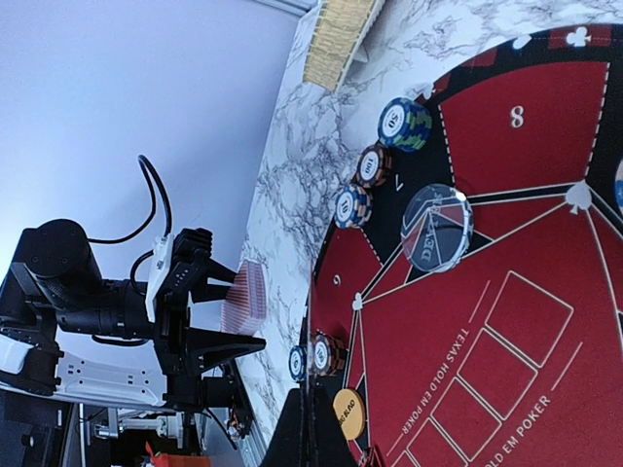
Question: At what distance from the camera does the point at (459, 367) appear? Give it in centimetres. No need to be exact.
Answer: It's 18cm away.

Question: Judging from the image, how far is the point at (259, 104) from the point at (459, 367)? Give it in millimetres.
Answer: 616mm or so.

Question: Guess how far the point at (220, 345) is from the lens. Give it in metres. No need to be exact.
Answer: Approximately 0.27m.

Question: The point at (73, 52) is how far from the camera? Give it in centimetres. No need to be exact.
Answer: Somewhere near 49cm.

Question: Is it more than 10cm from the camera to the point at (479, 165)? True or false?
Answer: true

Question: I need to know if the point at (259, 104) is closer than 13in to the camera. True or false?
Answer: false

